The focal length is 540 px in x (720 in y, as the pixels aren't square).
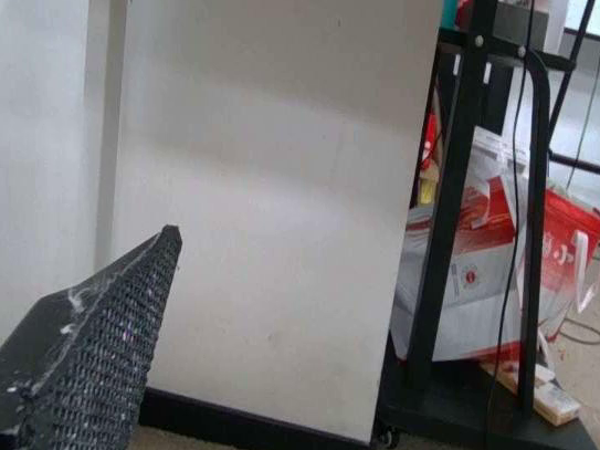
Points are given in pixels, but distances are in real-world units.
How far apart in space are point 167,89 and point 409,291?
48.2 cm

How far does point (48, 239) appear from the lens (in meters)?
0.821

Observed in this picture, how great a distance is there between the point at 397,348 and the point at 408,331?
0.038 metres

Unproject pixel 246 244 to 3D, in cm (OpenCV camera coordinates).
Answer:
(-7.5, 2.1, 79.3)

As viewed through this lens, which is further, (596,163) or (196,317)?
(596,163)

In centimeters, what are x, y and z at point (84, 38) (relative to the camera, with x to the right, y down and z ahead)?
(-29.4, -19.3, 76.0)

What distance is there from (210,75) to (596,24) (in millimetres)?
2244

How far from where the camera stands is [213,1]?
2.410ft

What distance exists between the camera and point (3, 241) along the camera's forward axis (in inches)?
32.52

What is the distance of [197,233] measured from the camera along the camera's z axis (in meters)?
0.796

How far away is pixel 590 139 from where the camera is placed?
270.2cm

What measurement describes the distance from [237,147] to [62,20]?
270 mm

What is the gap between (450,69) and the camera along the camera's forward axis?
914 millimetres

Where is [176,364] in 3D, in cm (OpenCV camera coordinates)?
(-18.3, 15.6, 83.5)

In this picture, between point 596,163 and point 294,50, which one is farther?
point 596,163

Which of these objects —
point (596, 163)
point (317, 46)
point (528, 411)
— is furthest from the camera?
point (596, 163)

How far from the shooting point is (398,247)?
0.781 metres

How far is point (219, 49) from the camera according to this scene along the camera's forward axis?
2.447 ft

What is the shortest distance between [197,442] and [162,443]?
0.049 meters

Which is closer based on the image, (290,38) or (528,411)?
(290,38)

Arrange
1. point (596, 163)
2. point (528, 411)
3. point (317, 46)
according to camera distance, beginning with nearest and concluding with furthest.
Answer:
point (317, 46), point (528, 411), point (596, 163)

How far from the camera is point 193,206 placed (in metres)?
0.788

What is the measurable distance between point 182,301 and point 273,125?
0.238 m
